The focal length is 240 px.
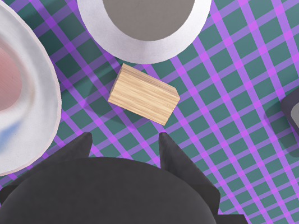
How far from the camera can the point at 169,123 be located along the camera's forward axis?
0.262 m

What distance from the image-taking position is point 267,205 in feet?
1.045

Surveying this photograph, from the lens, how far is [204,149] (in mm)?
278

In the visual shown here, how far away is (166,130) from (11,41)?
171 millimetres

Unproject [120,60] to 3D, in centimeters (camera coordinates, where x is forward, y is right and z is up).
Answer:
(23.2, -2.7, 5.0)

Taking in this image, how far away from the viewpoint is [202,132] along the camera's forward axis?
10.56 inches

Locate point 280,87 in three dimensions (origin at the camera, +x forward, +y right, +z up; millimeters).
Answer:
(251, 136, 25)

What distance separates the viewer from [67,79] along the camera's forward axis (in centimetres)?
23.8

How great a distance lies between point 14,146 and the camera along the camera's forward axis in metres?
0.236

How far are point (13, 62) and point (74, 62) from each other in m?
0.056

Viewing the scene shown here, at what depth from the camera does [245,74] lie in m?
0.244

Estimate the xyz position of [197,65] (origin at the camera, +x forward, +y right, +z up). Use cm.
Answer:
(23.8, 4.7, 4.5)

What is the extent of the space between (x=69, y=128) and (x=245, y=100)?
190 mm

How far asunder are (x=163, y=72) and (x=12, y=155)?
0.549ft

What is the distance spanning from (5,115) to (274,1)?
0.278m

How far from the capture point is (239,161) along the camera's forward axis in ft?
0.943

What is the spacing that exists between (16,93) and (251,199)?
305 mm

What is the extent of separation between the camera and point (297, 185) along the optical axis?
30.7 centimetres
